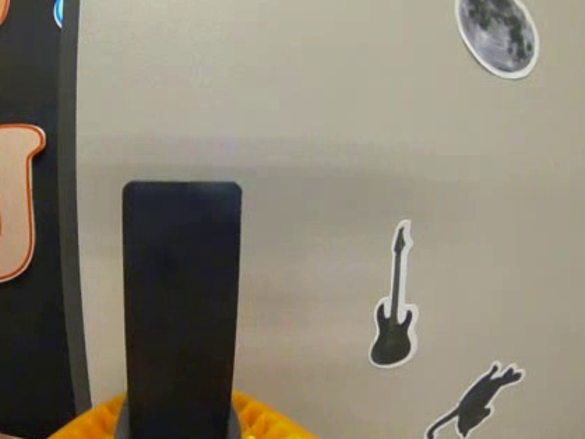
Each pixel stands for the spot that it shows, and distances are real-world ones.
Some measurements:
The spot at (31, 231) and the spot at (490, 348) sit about 60 centimeters from each other.
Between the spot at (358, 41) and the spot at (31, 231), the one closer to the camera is the spot at (358, 41).
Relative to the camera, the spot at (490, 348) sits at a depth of 18 centimeters.
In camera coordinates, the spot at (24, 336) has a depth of 59 centimeters.
